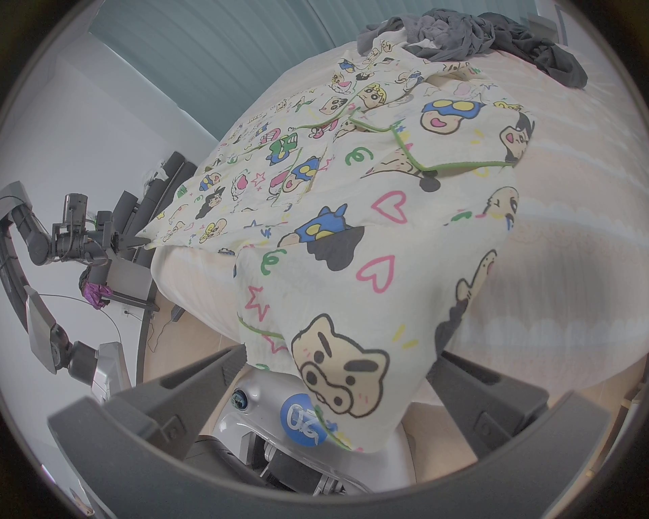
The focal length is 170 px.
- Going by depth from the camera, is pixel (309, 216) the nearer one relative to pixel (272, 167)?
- yes
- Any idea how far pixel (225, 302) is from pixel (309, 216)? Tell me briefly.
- Straight line: 123mm.
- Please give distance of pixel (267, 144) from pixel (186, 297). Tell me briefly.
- Best guess: 270mm.
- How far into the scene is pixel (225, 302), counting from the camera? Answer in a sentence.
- It's 163mm away.
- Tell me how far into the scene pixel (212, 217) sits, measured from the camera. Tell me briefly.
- 222mm or so.
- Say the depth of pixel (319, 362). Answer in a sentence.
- I'd say 76mm.
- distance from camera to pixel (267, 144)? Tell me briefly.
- About 235mm from the camera.
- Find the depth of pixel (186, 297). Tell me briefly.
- Estimated at 228mm.
